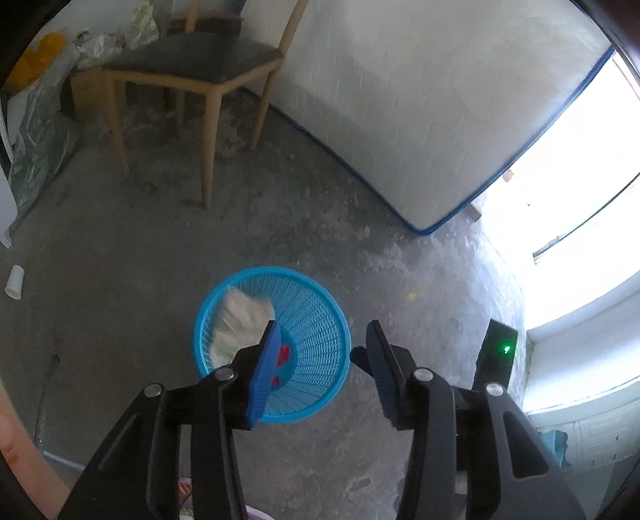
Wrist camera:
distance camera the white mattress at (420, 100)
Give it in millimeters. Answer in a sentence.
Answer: It's 610 millimetres away.
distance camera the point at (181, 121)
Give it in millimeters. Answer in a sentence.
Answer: It's 727 millimetres away.
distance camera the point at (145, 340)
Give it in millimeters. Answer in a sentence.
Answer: It's 444 millimetres away.
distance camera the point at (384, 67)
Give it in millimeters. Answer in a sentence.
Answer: It's 595 millimetres away.
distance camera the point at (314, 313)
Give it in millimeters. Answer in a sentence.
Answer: It's 458 millimetres away.
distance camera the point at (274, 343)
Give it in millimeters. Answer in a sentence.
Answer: It's 107 millimetres away.
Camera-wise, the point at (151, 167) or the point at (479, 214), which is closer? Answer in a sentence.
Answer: The point at (151, 167) sits closer.
